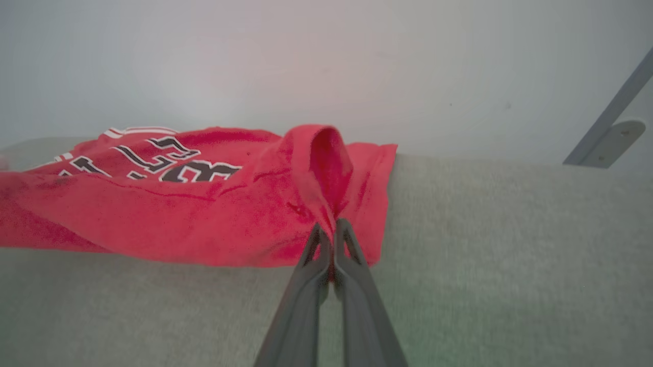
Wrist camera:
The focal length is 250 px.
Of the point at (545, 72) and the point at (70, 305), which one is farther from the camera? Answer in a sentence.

For the point at (70, 305) versus the point at (545, 72), the deeper object is the point at (545, 72).

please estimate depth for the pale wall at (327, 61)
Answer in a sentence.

From where the picture was taken, the pale wall at (327, 61) is about 31.6 cm away.

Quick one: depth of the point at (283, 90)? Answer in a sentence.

Measured from the camera, the point at (283, 90) is 36.4 cm away.

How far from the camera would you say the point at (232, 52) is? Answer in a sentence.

From where the picture was taken, the point at (232, 52) is about 33.0 cm away.

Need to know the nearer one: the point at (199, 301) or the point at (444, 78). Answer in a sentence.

From the camera's viewpoint, the closer of the point at (199, 301) and the point at (444, 78) is the point at (199, 301).

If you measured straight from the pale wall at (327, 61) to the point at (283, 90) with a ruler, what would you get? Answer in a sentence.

From the pale wall at (327, 61) to the point at (283, 90) it is 8.1 cm.

